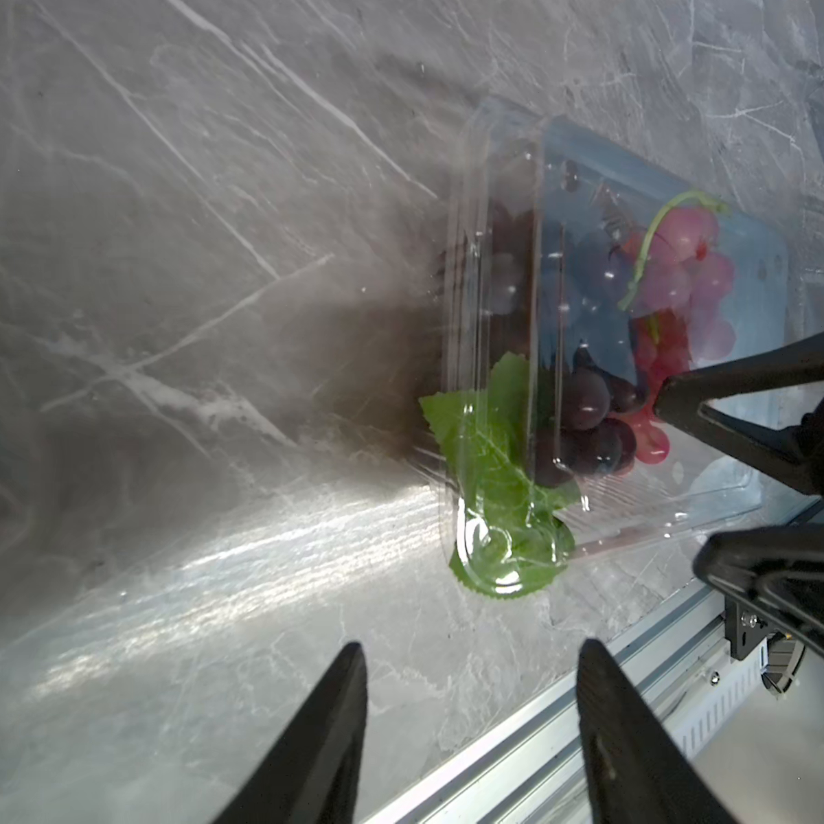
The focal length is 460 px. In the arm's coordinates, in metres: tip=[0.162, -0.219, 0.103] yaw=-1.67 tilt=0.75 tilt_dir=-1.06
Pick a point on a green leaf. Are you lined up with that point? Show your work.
Green leaf: pixel (494, 498)
Going straight down, the gripper lands at: (327, 544)
Error right in the picture ≈ 0.028 m
Error up in the picture ≈ 0.023 m
Picture right, in the arm's axes = (cos(yaw), sin(yaw)) = (cos(-1.67), sin(-1.67)) = (-0.099, -0.995)
Picture up, in the arm's axes = (-sin(yaw), cos(yaw)) = (0.995, -0.099)
Move = error right × picture right + error up × picture up = 0.028 × (-0.099, -0.995) + 0.023 × (0.995, -0.099) = (0.020, -0.030) m
Goal = tip + move = (0.162, -0.219) + (0.020, -0.030) = (0.182, -0.249) m
Distance to move = √(0.020² + (-0.030)²) = 0.036 m
Lined up (within 0.02 m)? 0.036 ≥ 0.02, so no
